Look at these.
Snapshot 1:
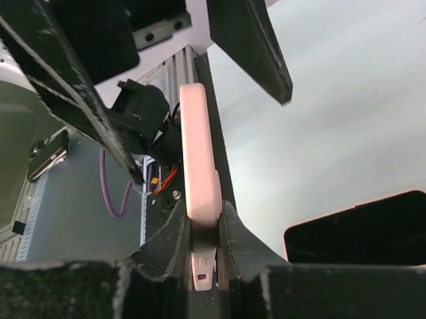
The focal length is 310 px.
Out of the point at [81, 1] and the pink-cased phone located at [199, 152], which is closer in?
The pink-cased phone located at [199, 152] is the nearer one.
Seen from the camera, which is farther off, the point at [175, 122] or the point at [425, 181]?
That would be the point at [175, 122].
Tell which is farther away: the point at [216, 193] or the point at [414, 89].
I'd go with the point at [414, 89].
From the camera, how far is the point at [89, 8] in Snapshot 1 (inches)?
Looks like 6.4 in.
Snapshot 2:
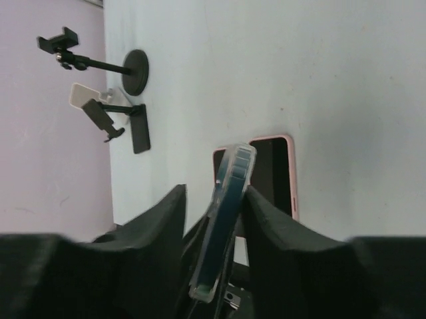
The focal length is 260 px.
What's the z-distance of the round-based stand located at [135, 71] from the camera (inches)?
About 24.9 in.
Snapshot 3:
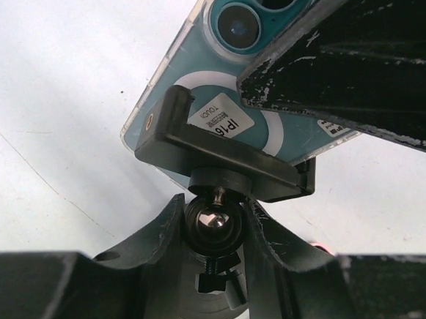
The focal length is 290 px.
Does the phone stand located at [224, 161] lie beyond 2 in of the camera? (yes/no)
Yes
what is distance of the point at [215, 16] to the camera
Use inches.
It's 3.9 in away.
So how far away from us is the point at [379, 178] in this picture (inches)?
Somewhere near 12.8 in.
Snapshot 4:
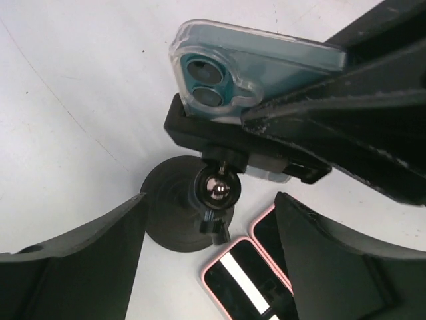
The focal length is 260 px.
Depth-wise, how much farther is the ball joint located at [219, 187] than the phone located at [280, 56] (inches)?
2.3 in farther.
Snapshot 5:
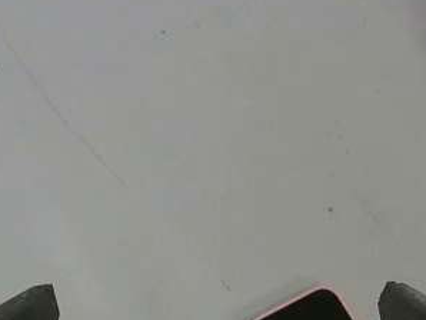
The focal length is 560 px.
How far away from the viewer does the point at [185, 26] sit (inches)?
The depth is 21.0 in.
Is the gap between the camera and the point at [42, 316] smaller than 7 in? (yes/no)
Yes
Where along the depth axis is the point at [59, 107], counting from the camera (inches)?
Around 18.6 in.
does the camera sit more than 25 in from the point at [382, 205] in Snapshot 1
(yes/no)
No
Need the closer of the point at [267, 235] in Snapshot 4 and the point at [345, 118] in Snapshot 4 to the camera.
The point at [345, 118] in Snapshot 4 sits closer.
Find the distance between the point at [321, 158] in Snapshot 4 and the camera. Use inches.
I'd estimate 4.3 in.
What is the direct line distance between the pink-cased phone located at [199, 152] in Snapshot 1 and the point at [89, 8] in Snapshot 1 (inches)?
~4.0 in
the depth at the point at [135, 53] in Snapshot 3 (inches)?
Close to 13.9 in.
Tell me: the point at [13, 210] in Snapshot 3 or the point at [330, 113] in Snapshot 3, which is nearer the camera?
The nearer one is the point at [330, 113] in Snapshot 3.
